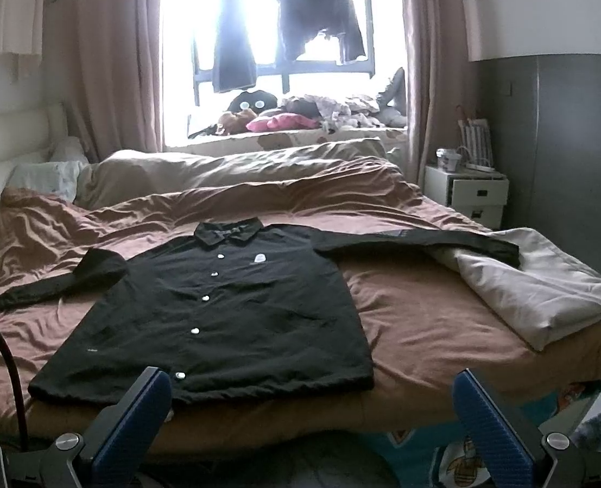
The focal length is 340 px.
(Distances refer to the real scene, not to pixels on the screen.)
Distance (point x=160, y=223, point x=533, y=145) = 1.80 meters
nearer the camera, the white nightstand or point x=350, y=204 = point x=350, y=204
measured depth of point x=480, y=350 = 0.38 meters
